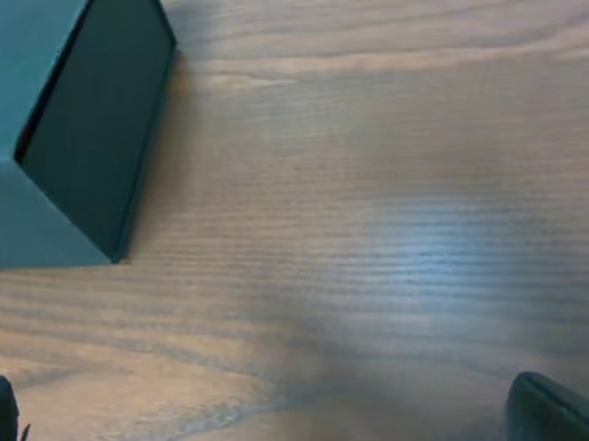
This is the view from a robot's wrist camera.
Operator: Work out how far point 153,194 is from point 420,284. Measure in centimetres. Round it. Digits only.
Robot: 15
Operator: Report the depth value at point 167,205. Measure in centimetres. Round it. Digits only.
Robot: 27
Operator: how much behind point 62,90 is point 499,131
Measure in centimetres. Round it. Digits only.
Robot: 4
